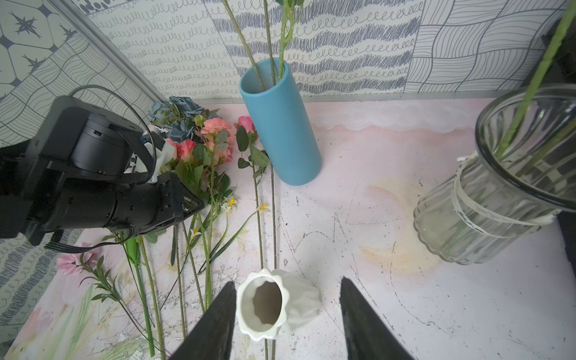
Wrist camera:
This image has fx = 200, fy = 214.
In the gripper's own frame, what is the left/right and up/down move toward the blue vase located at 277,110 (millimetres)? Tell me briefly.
Go 13 mm left and 41 mm up.
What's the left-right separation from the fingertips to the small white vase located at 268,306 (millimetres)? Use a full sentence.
The left/right displacement of the small white vase located at 268,306 relative to the tool tip is 16 mm left.
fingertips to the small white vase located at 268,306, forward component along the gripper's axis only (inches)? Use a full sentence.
Looking down the gripper's axis, the fingertips are behind the small white vase located at 268,306 by 2.2 in.
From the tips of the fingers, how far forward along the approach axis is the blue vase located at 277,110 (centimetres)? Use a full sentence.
The along-axis distance from the fingertips to the blue vase located at 277,110 works out to 21.0 cm.
